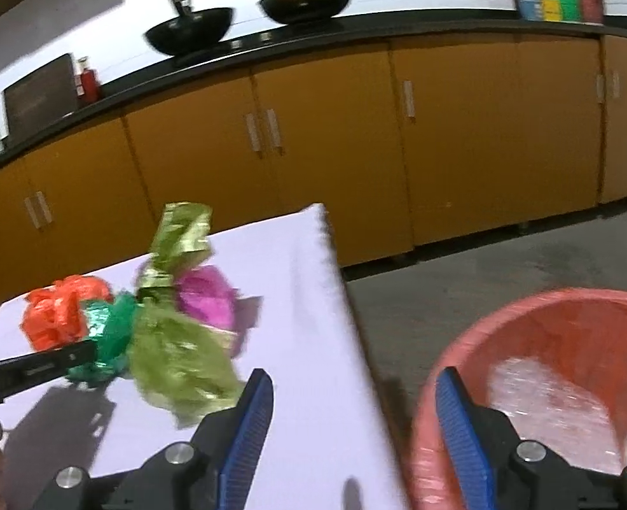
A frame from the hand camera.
Operator: Camera-to-point at column 184, row 481 range in inches? Just the number.
Robot: 2.6
Operator: For my depth test, please say which of the point at column 475, row 475 and the point at column 131, row 117 is the farther object.
Robot: point at column 131, row 117
Operator: what is distance of the point at column 48, row 103 to the camera
In inches, please. Just the number.
Robot: 50.9
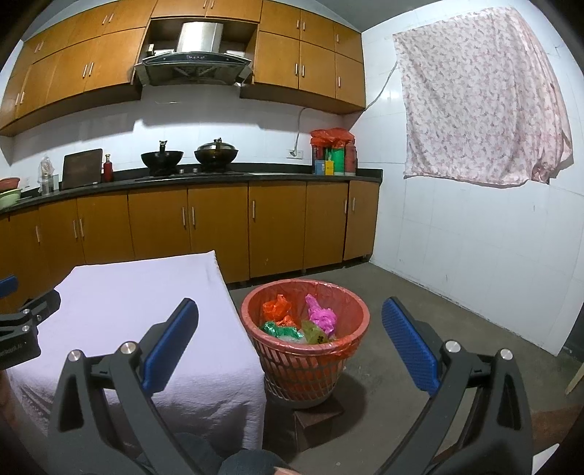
Operator: Camera-to-point at column 309, row 173 range in inches? Just the number.
Robot: 82.5
Operator: For my depth test, please say which of the point at column 273, row 72 and the point at column 257, row 106 is the farther object.
Robot: point at column 257, row 106
Operator: what is distance of the point at column 256, row 140 to the camera
In inches, please. Just the number.
Robot: 71.2
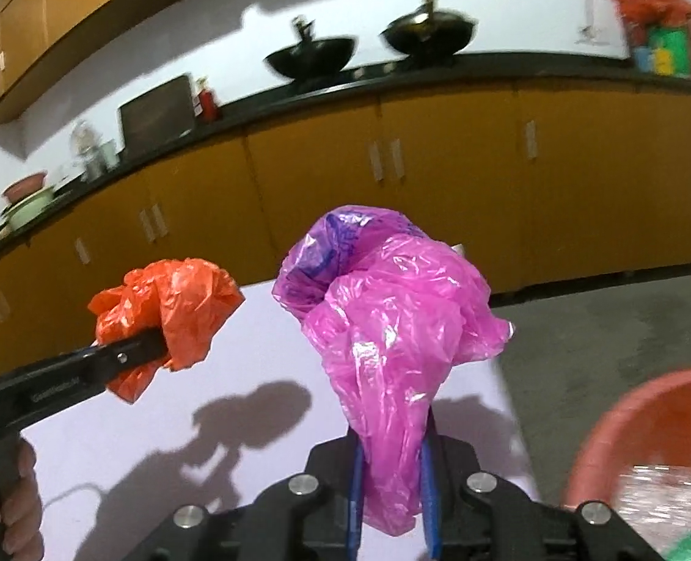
Operator: Camera-to-point at column 167, row 110 range in inches? Just the number.
Robot: 55.5
Operator: For my depth test, please say which of the point at column 286, row 317 and the point at column 295, row 363 is the farther object.
Robot: point at column 286, row 317
Operator: what is distance of the point at column 455, row 330 to the camera
In inches, please. Just the number.
Robot: 4.1
